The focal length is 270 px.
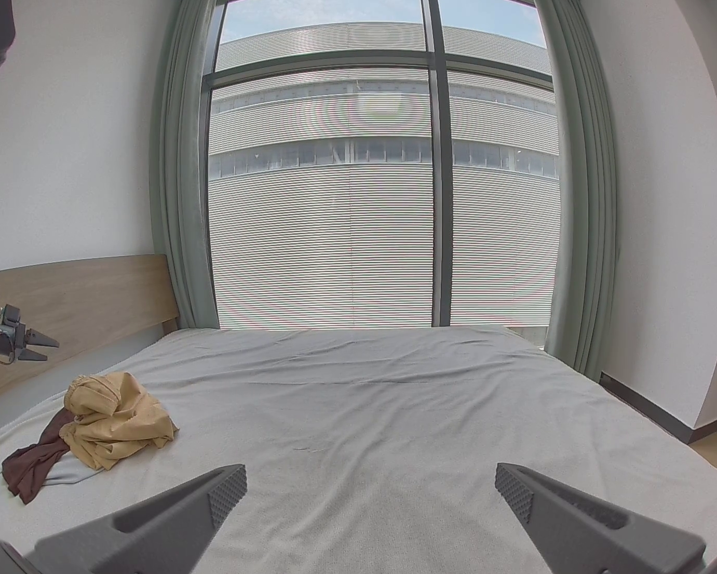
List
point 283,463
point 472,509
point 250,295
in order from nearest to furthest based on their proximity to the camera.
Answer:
point 472,509
point 283,463
point 250,295

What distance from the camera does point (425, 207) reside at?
1554 mm

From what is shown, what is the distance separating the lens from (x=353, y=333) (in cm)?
135.6

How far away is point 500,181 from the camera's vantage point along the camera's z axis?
4.617 feet

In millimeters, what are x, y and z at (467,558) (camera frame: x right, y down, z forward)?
(142, 347, 225)

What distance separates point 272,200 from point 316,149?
0.395m

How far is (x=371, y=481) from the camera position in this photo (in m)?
0.396

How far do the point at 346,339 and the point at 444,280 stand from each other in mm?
635

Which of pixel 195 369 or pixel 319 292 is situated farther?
pixel 319 292

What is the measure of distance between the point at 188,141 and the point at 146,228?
56.4 cm

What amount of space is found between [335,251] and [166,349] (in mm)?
1044

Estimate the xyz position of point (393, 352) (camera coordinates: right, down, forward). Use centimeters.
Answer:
(14.1, 26.2, 106.4)

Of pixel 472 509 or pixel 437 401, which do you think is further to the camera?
pixel 437 401

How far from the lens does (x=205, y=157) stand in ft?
5.053

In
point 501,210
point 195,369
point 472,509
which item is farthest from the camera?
point 501,210

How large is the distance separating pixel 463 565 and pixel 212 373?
3.078 feet

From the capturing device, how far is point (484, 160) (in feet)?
4.617

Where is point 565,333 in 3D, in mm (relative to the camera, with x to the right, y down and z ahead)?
(1200, 233, 1302)

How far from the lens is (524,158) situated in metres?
1.381

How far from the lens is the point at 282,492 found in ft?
1.236

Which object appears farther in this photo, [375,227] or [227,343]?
[375,227]

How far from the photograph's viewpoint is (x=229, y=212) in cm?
158.5

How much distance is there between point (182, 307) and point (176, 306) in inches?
2.16
